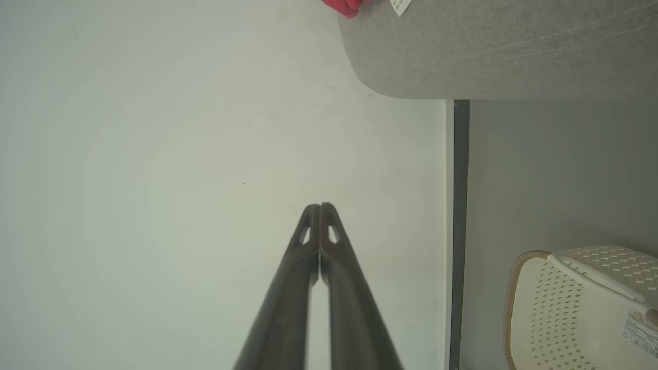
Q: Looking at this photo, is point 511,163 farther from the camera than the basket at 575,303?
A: yes
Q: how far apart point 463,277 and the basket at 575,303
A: 29.3 centimeters
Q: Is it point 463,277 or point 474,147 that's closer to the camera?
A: point 474,147
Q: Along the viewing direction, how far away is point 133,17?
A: 45.5 centimeters
